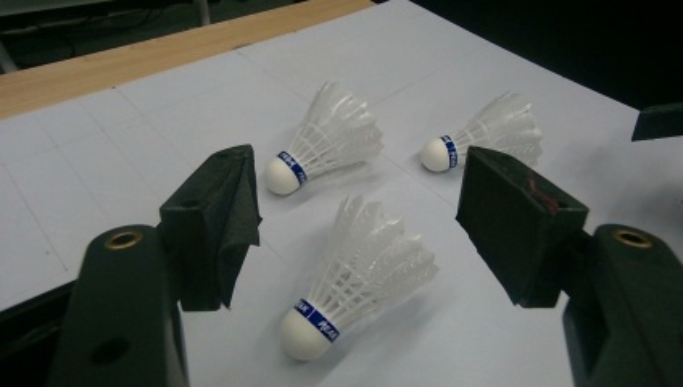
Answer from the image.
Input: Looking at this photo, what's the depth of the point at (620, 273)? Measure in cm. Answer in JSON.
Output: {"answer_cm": 6.1}
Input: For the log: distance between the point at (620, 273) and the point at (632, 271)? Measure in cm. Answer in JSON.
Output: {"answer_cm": 0.2}
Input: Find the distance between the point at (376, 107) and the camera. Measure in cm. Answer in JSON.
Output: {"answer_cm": 31.9}
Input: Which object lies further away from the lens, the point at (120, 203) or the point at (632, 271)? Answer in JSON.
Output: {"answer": "point at (120, 203)"}
